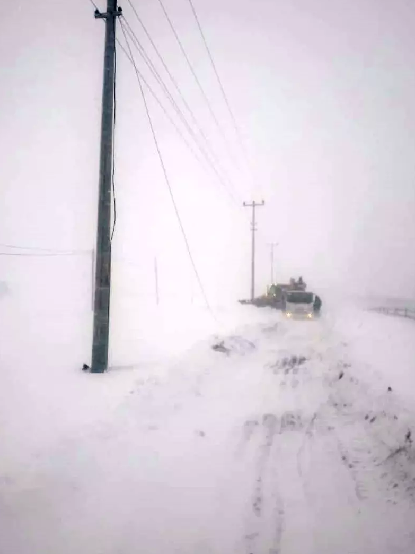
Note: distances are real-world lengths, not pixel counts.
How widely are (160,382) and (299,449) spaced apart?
3911mm

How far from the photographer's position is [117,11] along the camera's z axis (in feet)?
30.7

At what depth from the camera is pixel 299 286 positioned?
3766 cm

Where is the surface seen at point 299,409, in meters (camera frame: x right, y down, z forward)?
(1.87, 2.68, 7.26)

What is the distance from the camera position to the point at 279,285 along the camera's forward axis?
39150 millimetres

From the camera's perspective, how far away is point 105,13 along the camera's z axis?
9.30 metres

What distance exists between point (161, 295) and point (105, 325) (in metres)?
30.4

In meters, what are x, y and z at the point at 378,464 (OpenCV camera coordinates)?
(2.41, 2.62, 5.07)

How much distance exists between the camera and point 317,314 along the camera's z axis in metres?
29.4

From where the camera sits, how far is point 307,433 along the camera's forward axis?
6191 millimetres

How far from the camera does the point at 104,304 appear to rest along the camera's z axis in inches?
378

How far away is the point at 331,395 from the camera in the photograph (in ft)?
26.9

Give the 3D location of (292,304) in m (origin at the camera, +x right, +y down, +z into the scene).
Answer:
(6.63, 2.09, 27.50)

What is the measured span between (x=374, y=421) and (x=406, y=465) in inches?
62.5

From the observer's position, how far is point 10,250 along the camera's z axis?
39.8 m

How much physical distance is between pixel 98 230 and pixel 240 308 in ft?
87.6
